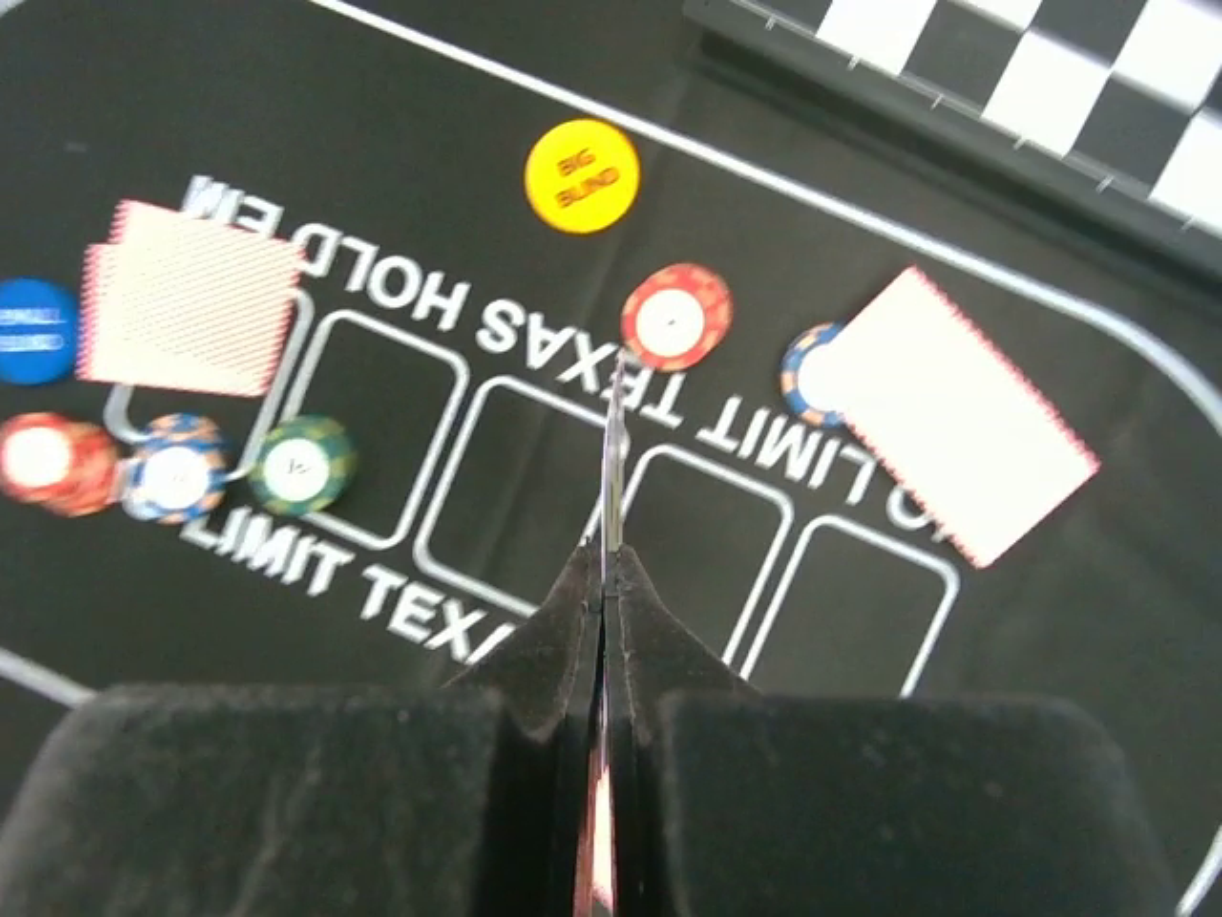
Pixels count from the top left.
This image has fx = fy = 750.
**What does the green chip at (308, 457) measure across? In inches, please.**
1.6 inches

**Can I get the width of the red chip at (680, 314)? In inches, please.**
1.9 inches

